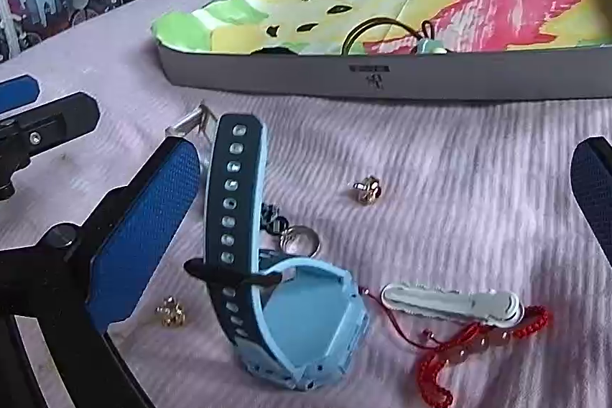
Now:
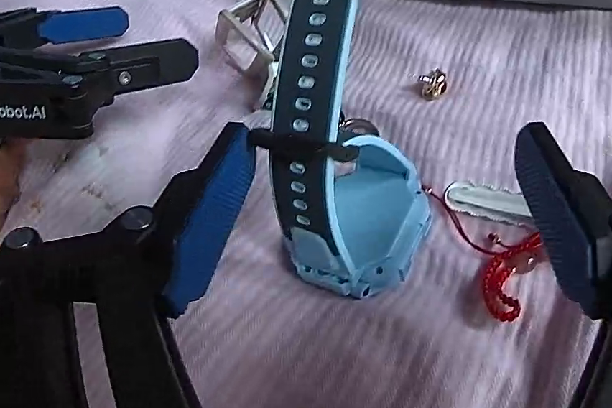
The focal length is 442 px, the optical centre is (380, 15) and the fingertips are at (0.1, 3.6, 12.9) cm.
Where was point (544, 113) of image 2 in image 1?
[474, 213]
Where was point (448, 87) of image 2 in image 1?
[382, 192]
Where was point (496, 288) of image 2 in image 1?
[431, 379]
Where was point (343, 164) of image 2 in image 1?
[267, 289]
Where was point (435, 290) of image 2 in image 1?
[375, 382]
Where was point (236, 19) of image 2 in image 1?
[181, 136]
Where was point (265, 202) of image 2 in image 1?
[212, 314]
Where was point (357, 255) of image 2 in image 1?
[296, 357]
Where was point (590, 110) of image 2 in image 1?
[521, 206]
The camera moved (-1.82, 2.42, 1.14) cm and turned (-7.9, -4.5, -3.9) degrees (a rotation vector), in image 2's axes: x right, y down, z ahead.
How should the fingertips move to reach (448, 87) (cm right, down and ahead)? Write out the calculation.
In image 1: (382, 192)
Lens distortion: small
Corrected for the turn = (382, 192) rotated by (7.9, 4.5, 3.9) degrees = (406, 126)
Shift in x = 406 - 448 = -42 px
Pixels from centre = 406 - 380 = 26 px
Depth = (focal length * move right - pixels from centre * move ahead) / shift = (442 * (-1.82) - 26 * 1.14) / (-42) = (-804.44 - 29.64) / (-42) = -834.08 / (-42) = 19.9 cm
Right of the camera = (x - centre x) * depth / focal length = (448 - 380) * 19.9 / 442 = 3.1 cm
Down from the camera = (y - centre y) * depth / focal length = (87 - 15) * 19.9 / 442 = 3.2 cm
Offset = (right, down, depth) - fingertips = (3.1, 3.2, 19.9) - (0.1, 3.6, 12.9) = (3.0, -0.4, 7.0) cm
Would the fingertips close on that exact spot? no
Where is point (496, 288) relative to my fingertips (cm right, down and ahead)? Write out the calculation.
In image 1: (431, 379)
Lens distortion: too large to triangulate
Estimated depth ~ 11.7 cm
Right of the camera ~ 3.7 cm
Down from the camera ~ 8.6 cm
Offset = (right, down, depth) - fingertips = (3.7, 8.6, 11.7) - (0.1, 3.6, 12.9) = (3.6, 5.0, -1.2) cm
Would the fingertips close on that exact spot? no
